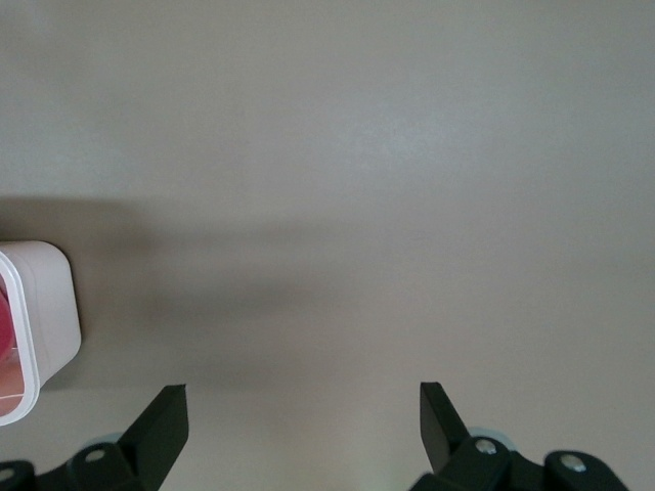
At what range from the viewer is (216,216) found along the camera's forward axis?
0.59m

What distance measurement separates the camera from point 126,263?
23.74 inches

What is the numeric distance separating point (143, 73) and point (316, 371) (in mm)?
512

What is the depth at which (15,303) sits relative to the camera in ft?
1.52

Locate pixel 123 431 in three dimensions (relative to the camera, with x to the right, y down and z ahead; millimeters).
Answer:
(-342, 305, 650)

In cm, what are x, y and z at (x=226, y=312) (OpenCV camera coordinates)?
(-16.0, 10.1, 61.4)

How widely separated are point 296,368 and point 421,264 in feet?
0.84

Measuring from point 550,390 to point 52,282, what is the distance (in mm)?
762

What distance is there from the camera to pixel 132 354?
628mm

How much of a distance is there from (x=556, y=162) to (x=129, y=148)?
2.036 feet

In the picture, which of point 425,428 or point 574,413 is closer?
point 425,428

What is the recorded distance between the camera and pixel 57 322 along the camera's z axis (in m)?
0.55

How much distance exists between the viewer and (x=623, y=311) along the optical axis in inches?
23.84

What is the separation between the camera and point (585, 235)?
0.59 m

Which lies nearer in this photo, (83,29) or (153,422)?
(153,422)

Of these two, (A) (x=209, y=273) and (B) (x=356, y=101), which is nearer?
(B) (x=356, y=101)

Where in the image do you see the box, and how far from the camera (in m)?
[46, 308], 0.521 m

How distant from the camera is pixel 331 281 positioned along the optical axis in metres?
0.60
